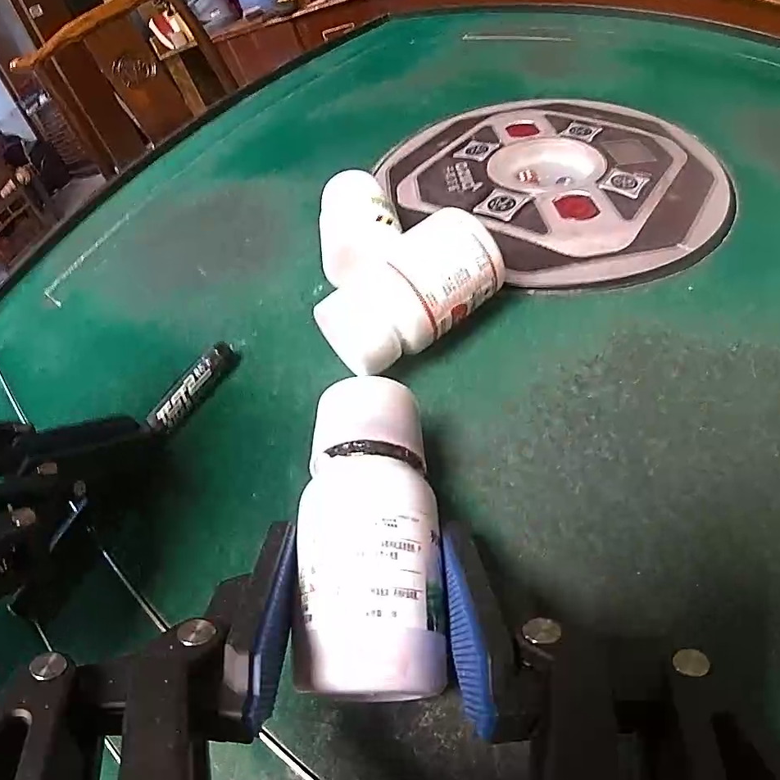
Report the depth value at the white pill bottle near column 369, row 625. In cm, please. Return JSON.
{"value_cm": 9.1}
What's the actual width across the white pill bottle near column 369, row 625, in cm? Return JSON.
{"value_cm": 3.1}
